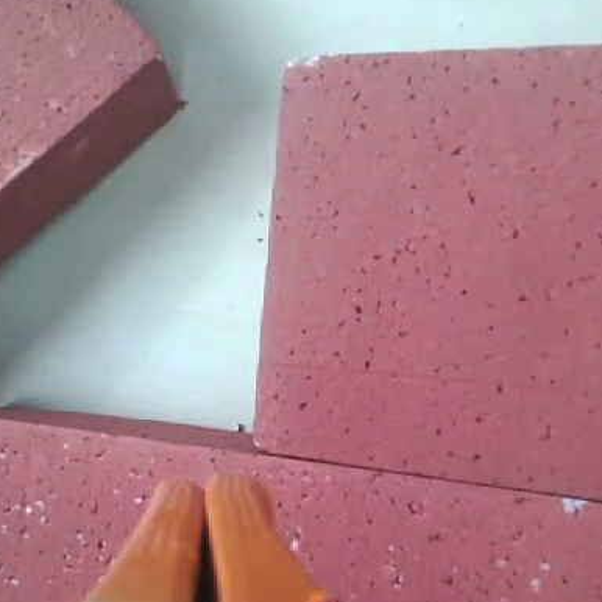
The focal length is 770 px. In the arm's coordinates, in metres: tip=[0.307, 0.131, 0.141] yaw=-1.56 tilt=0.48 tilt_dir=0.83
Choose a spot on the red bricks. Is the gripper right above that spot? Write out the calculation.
Red bricks: at (495, 254)
Where the gripper would land: (334, 433)
Gap right in the image ≈ 0.042 m
Gap up in the image ≈ 0.051 m
Image right, in the arm's axes = (cos(yaw), sin(yaw)) = (cos(-1.56), sin(-1.56)) = (0.011, -1.000)
Image up, in the arm's axes = (-sin(yaw), cos(yaw)) = (1.000, 0.011)
Move = gap right × image right + gap up × image up = 0.042 × (0.011, -1.000) + 0.051 × (1.000, 0.011) = (0.051, -0.041) m
New position = tip + move = (0.307, 0.131) + (0.051, -0.041) = (0.358, 0.090) m
Distance to move = √(0.051² + (-0.041)²) = 0.065 m
Lined up (within 0.02 m)? 0.065 ≥ 0.02, so no
